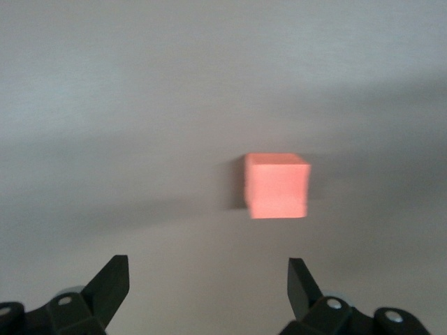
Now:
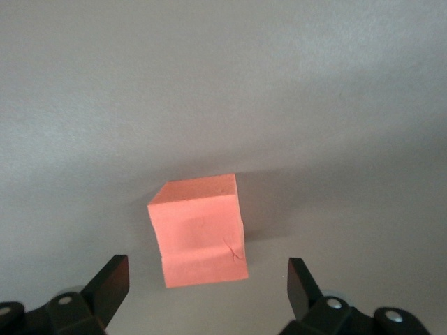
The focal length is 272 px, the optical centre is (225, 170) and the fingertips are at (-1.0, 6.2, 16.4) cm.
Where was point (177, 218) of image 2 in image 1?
[268, 175]
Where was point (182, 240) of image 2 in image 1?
[269, 189]
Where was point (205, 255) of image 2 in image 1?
[282, 200]
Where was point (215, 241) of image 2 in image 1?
[290, 193]
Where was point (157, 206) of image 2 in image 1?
[257, 166]
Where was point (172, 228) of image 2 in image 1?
[265, 181]
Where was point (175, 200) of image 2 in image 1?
[268, 164]
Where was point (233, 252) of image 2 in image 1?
[299, 200]
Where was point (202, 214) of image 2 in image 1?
[285, 174]
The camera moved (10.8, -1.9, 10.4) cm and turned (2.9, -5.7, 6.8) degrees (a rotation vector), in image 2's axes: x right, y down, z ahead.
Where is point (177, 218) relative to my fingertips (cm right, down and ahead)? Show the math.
Same point in image 1: (268, 175)
Lens distortion: small
With the camera's turn undone = (268, 175) rotated by (-2.9, 5.7, -6.8) degrees = (297, 182)
Disparity in x = 297 - 177 = 120 px
Pixels from centre = 297 - 225 = 72 px
Depth = (focal length * move right - pixels from centre * move ahead) / disparity = (272 * 10.8 - 72 * 10.4) / 120 = (2937.6 - 748.8) / 120 = 2188.8 / 120 = 18.2 cm
Right of the camera = (x - centre x) * depth / focal length = (177 - 225) * 18.2 / 272 = -3.2 cm
Down from the camera = (y - centre y) * depth / focal length = (218 - 170) * 18.2 / 272 = 3.2 cm
Offset = (right, down, depth) - fingertips = (-3.2, 3.2, 18.2) - (-1.0, 6.2, 16.4) = (-2.2, -3.0, 1.8) cm
Between the fingers? no
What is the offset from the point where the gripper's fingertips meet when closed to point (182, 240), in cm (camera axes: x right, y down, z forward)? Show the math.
Same point in image 1: (269, 189)
Lens distortion: small
With the camera's turn undone = (269, 189) rotated by (-2.9, 5.7, -6.8) degrees = (300, 196)
Disparity in x = 300 - 182 = 118 px
Pixels from centre = 300 - 225 = 75 px
Depth = (focal length * move right - pixels from centre * move ahead) / disparity = (272 * 10.8 - 75 * 10.4) / 118 = (2937.6 - 780) / 118 = 2157.6 / 118 = 18.3 cm
Right of the camera = (x - centre x) * depth / focal length = (182 - 225) * 18.3 / 272 = -2.9 cm
Down from the camera = (y - centre y) * depth / focal length = (240 - 170) * 18.3 / 272 = 4.7 cm
Offset = (right, down, depth) - fingertips = (-2.9, 4.7, 18.3) - (-1.0, 6.2, 16.4) = (-1.9, -1.5, 1.9) cm
Between the fingers? no
